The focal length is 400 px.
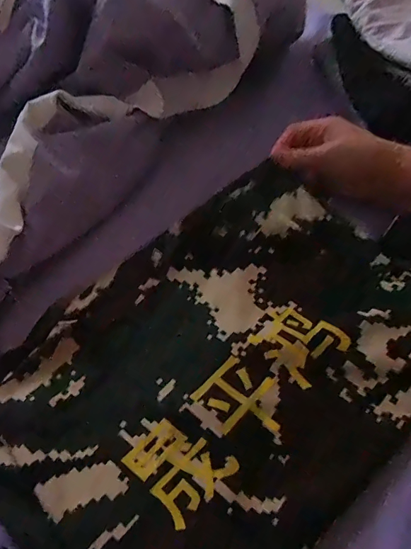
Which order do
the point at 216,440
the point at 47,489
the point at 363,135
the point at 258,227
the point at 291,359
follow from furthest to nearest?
the point at 363,135, the point at 258,227, the point at 291,359, the point at 216,440, the point at 47,489

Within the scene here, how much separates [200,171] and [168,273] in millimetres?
160

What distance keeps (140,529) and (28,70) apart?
420 mm

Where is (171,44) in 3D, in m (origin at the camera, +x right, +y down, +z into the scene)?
(-0.039, -0.229, 0.468)

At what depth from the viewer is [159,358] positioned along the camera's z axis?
0.316m

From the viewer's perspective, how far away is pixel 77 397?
288 mm

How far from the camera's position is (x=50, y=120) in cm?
39.2

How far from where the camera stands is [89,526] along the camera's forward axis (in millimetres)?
227

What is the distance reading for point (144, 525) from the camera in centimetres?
23.0

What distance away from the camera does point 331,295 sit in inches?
14.28

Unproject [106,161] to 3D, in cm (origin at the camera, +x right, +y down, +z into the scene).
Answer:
(-10.2, -11.0, 42.6)

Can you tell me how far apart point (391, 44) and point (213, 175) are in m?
0.233

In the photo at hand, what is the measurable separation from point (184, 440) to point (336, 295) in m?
0.183

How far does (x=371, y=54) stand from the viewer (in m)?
0.522

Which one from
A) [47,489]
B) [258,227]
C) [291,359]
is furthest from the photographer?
[258,227]

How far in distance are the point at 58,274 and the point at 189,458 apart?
218 mm

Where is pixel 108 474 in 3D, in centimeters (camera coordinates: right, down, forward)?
(-6.6, 13.8, 25.1)

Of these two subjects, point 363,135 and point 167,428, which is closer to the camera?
point 167,428

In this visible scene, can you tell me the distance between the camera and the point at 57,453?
0.840 ft

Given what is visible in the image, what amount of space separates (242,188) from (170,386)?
0.216 m

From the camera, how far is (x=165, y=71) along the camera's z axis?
1.561 feet

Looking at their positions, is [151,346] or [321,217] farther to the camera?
[321,217]

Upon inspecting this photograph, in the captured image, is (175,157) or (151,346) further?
(175,157)
